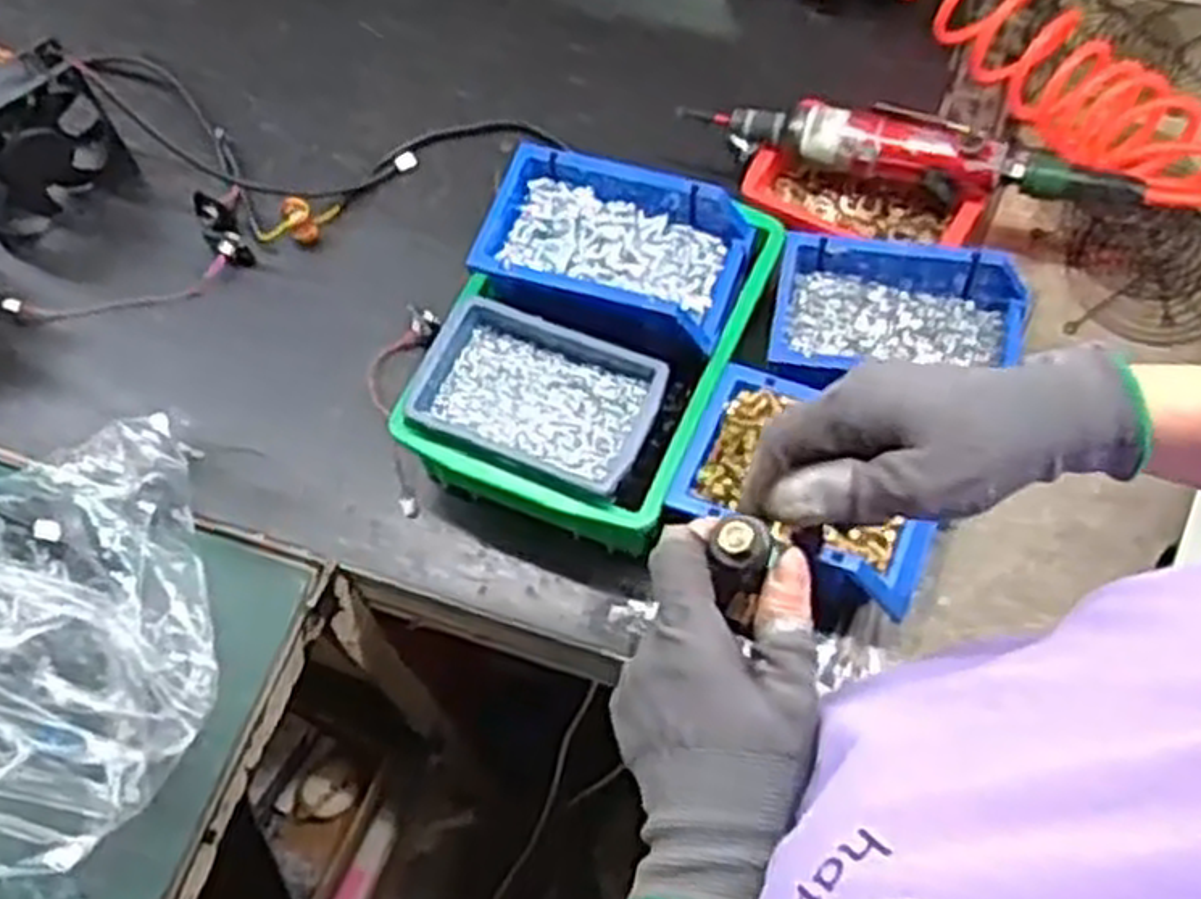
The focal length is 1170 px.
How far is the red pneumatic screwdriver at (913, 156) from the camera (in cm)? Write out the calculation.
Edges: (711, 124), (1137, 183)
Physical size across the view ≈ 29.0 cm
Apparent size = √((1137 − 711)² + (183 − 124)²) = 430 px
Distance from the camera = focal length × physical size / apparent size = 1170 × 29.0 / 430 = 78.9 cm
